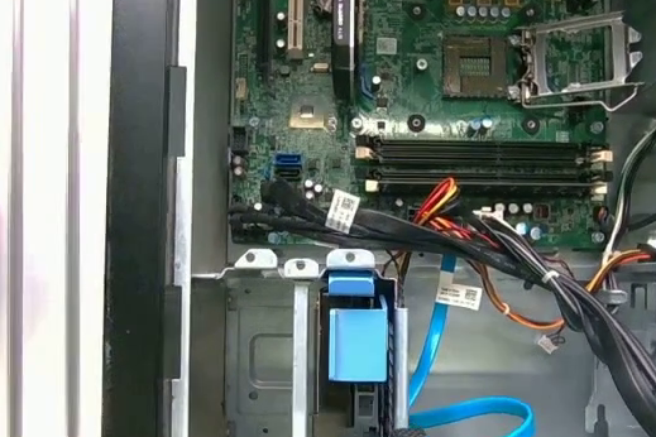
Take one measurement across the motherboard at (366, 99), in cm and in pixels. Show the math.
Real size ≈ 22.9 cm
Endpoints: (233, 99), (589, 99)
Apparent size = 589 − 233 = 356 px
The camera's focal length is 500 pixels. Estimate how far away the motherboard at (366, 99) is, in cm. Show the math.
Depth = focal length × real size / apparent size = 500 × 22.9 / 356 = 32.2 cm
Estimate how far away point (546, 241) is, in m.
0.324
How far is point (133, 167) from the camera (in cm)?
16.7
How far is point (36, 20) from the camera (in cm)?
34.6
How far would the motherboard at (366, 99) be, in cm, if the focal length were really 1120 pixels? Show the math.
Depth = focal length × real size / apparent size = 1120 × 22.9 / 356 = 72.0 cm
